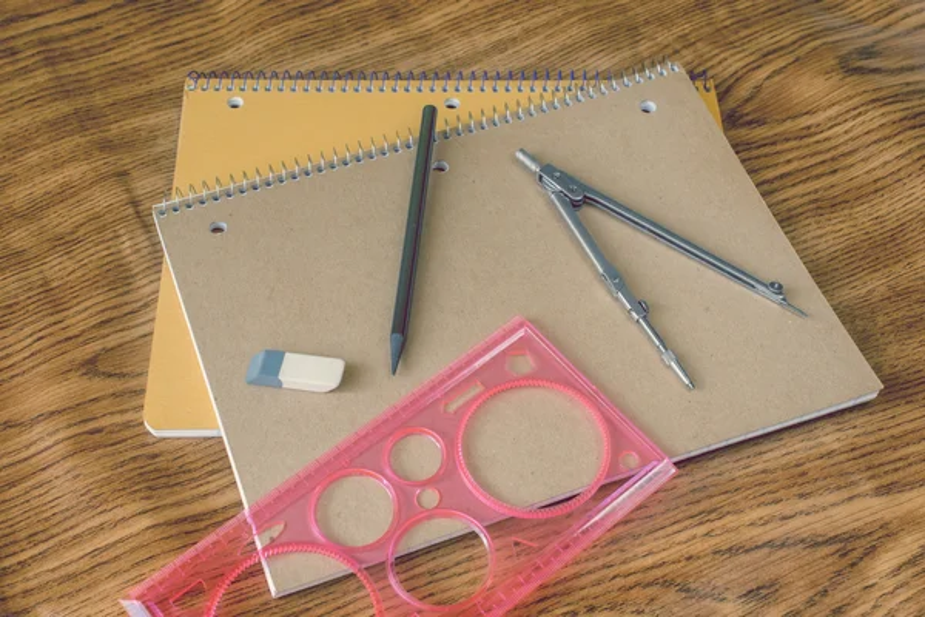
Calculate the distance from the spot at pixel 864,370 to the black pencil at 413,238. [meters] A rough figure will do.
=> Close to 0.21 meters.
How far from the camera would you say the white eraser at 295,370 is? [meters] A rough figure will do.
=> Roughly 0.68 meters.
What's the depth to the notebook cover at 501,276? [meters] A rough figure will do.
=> About 0.71 meters.
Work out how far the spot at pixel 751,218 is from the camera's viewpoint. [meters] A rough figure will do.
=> 0.74 meters from the camera.
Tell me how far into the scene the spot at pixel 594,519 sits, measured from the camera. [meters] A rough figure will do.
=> Close to 0.65 meters.
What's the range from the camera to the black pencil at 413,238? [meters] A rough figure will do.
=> About 0.71 meters.
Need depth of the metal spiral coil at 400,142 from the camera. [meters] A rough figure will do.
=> It's roughly 0.76 meters from the lens.
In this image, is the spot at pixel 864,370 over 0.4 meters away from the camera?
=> Yes
